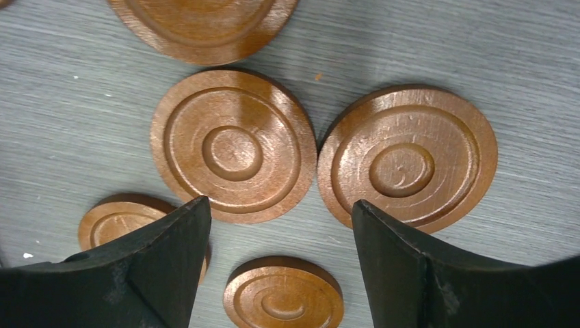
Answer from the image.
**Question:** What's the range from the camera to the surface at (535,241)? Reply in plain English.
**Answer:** The range from the camera to the surface at (535,241) is 21.6cm.

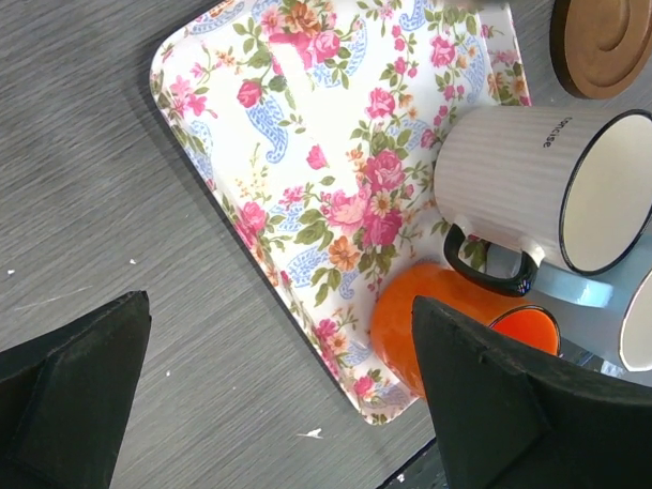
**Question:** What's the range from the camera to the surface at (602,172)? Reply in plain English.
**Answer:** The range from the camera to the surface at (602,172) is 27.6cm.

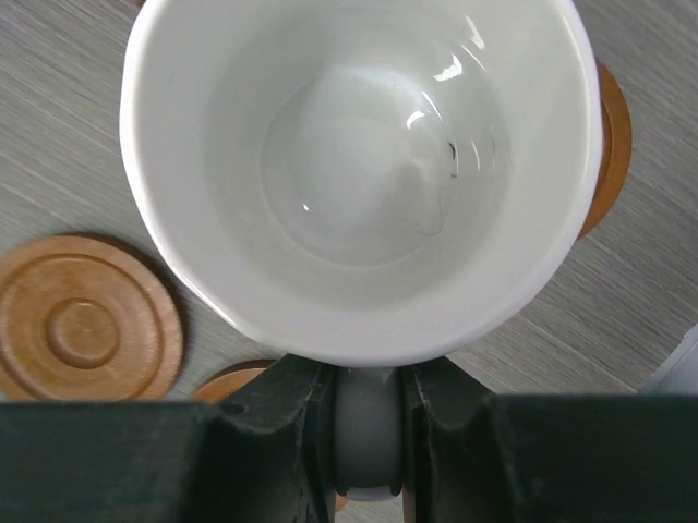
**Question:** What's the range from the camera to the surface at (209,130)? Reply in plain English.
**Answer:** The range from the camera to the surface at (209,130) is 10.5cm.

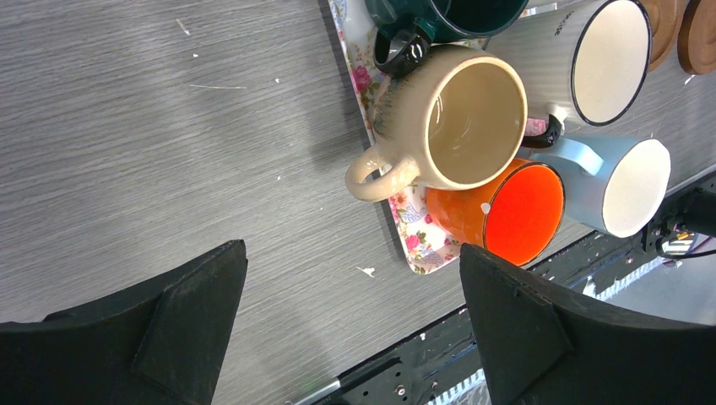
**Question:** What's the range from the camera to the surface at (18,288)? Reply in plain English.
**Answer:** The range from the camera to the surface at (18,288) is 23.8cm.

